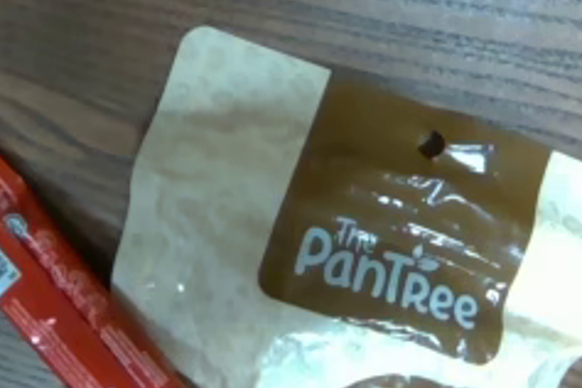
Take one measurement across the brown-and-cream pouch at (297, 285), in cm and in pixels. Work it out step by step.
True size ≈ 13.6 cm
Edge pixels: (126, 225), (562, 379)
Size in pixels = √((562 − 126)² + (379 − 225)²) = 462 px
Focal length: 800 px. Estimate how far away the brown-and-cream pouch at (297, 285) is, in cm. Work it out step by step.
Distance from the camera = focal length × true size ÷ size in pixels = 800 × 13.6 ÷ 462 = 23.5 cm
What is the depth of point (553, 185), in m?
0.231
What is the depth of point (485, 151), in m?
0.229
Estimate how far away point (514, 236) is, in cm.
22.5
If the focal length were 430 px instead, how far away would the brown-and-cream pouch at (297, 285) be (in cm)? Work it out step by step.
Distance from the camera = focal length × true size ÷ size in pixels = 430 × 13.6 ÷ 462 = 12.7 cm
